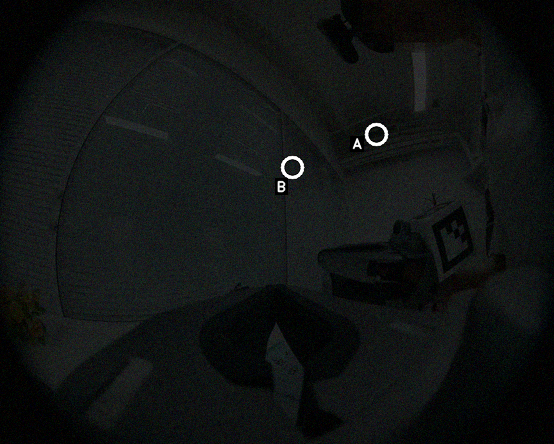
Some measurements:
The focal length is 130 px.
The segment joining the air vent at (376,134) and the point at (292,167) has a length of 2.11 meters.
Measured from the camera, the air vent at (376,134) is 1.74 meters away.
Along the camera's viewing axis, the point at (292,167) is 1.06 meters out.
